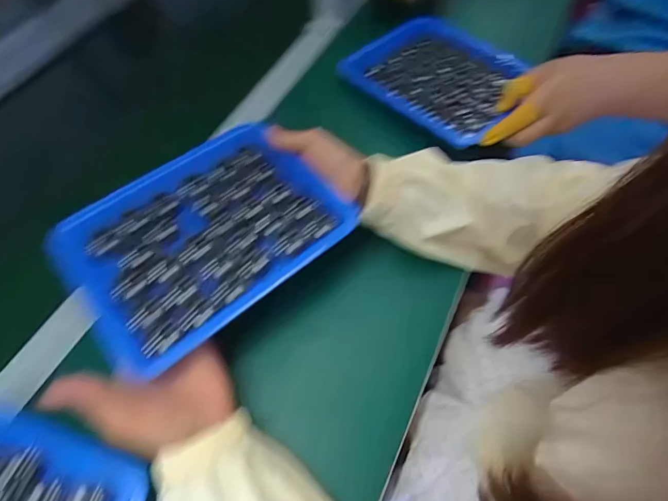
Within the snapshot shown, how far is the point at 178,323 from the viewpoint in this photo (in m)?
0.315

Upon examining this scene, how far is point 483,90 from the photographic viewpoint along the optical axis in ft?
1.593

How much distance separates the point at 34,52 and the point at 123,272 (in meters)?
0.968

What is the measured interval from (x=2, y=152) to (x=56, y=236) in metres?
1.023

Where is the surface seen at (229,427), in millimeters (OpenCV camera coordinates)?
(-76, 130, 286)

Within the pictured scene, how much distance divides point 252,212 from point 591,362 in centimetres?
29.8

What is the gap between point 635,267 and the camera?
0.689 ft

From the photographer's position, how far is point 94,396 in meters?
0.257

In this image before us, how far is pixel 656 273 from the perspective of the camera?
0.203 m

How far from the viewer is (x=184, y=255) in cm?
34.6

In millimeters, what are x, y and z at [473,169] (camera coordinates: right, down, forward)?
(138, -80, 380)

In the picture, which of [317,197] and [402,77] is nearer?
[317,197]

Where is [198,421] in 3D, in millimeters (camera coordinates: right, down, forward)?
(-97, 122, 280)

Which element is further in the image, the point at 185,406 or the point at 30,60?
the point at 30,60

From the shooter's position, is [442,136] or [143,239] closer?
[143,239]

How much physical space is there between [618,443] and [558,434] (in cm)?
4.9

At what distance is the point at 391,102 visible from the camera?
486mm

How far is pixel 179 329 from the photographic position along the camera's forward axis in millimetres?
313

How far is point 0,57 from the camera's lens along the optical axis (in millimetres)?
934

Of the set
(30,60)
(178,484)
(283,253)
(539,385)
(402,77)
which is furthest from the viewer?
(30,60)

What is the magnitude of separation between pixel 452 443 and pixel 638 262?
31.2 cm

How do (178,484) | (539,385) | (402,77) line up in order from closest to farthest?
(178,484)
(539,385)
(402,77)

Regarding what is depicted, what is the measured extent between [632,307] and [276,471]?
0.847 feet
